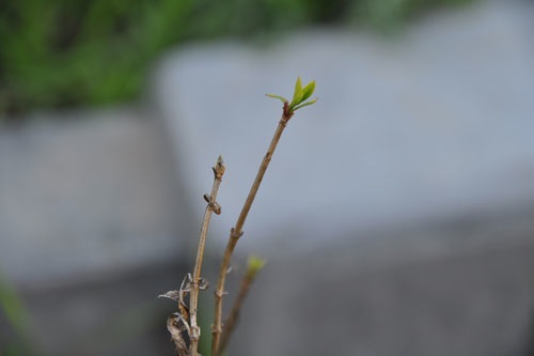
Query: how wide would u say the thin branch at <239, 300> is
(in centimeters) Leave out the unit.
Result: 0.4
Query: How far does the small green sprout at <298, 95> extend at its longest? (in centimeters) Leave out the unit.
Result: 1.9
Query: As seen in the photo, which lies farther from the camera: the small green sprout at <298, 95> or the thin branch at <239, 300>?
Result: thin branch
